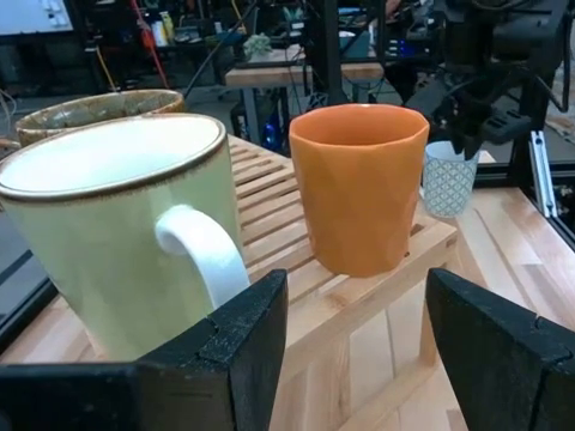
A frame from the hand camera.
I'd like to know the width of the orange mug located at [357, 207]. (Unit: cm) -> 7.4 cm
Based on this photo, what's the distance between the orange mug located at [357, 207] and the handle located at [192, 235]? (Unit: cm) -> 12.1 cm
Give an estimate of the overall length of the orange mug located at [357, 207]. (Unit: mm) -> 120 mm
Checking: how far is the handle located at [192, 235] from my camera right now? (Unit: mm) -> 134 mm
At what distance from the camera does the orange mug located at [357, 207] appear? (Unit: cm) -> 23.4 cm
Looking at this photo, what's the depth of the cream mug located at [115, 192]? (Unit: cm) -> 13.7 cm
